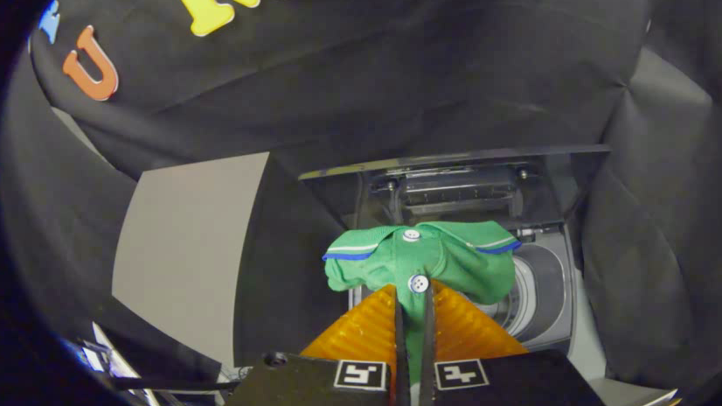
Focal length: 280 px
> So how far away from us is pixel (237,150) in this picture? Round it. Tell me briefly.
89 cm from the camera.
> What's the distance from my viewpoint to pixel (590,64)? Round it. Tell me briefly.
40 cm, roughly.
> Estimate, in the real 3D scene, the distance from pixel (590,223) to pixel (333,133). Round it. Tell me briefly.
About 89 cm.
